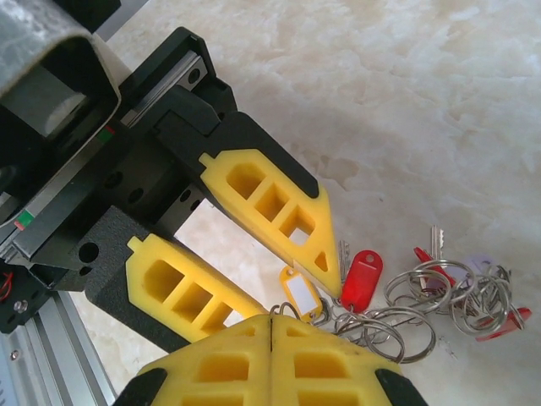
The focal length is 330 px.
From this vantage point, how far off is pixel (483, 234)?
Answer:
0.236 m.
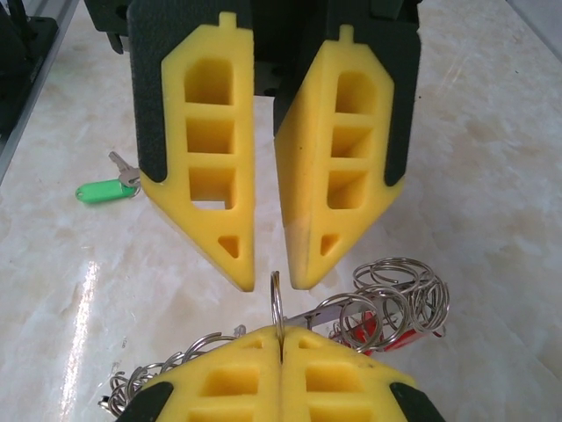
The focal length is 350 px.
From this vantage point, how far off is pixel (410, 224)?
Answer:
0.326 m.
